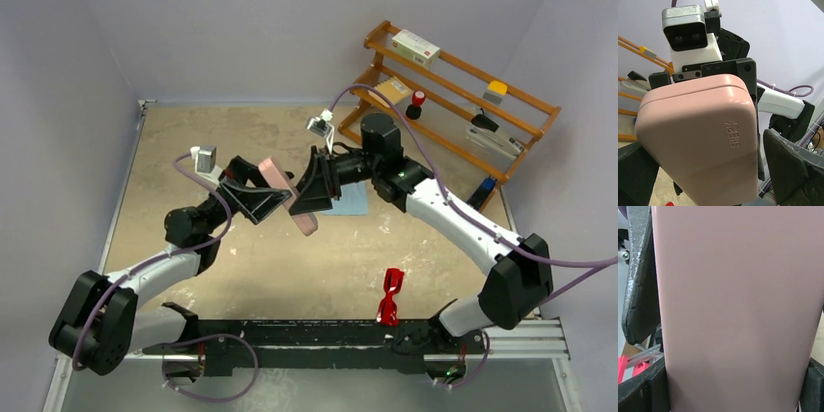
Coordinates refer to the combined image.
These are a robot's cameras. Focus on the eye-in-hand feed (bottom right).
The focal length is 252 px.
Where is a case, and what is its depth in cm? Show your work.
Position in the image: (743, 302)
Opposite edges: (661, 319), (819, 319)
Apparent size = 819 - 661 = 158 px
Real size ≈ 6.5 cm
Distance from the camera = focal length × real size / apparent size = 252 × 6.5 / 158 = 10.4 cm
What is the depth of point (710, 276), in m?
0.094
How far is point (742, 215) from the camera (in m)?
0.085
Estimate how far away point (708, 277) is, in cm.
9.4
